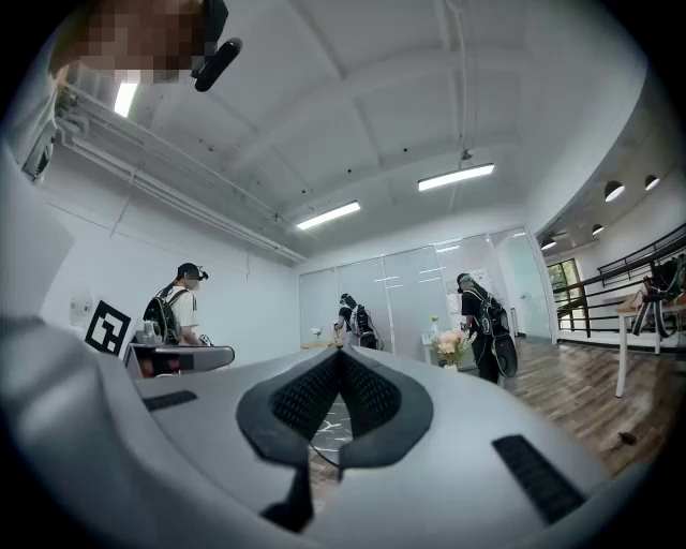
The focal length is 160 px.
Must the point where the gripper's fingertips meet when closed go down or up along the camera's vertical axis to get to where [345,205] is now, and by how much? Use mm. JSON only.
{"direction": "up", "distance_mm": 1091}

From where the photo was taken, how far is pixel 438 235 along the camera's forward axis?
9.887 feet

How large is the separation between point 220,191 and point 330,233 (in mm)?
2738

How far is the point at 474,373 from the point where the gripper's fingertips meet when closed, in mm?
2910

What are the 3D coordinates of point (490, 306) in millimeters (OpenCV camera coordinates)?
(1601, 403, 1366)

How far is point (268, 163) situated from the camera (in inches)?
98.25

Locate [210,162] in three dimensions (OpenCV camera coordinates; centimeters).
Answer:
(-245.1, -197.9, 215.8)

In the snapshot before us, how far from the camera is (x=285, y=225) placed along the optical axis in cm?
390.9

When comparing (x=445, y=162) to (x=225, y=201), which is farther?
(x=225, y=201)

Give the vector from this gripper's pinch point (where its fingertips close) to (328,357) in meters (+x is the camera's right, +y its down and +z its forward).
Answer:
(-0.002, 0.004, -0.011)

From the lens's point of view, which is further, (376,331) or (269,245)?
(269,245)

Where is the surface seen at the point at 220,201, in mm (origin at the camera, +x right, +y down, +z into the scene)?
(-2527, -1404, 2714)

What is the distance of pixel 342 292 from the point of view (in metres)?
3.664

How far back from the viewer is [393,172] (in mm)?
2722

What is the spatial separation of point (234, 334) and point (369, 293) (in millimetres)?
2832

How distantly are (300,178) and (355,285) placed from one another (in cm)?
254.1

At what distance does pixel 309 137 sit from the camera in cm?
215.9

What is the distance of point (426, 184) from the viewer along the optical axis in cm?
206.9

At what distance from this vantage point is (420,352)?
264.5cm

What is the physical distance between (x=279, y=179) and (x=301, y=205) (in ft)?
2.433

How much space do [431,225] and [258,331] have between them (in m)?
4.298

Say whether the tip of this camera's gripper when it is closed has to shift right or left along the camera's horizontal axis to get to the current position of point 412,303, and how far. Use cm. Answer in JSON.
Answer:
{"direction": "right", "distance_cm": 135.3}

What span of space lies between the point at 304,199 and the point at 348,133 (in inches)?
66.43

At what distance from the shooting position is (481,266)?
2505 mm

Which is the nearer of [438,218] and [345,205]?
[345,205]
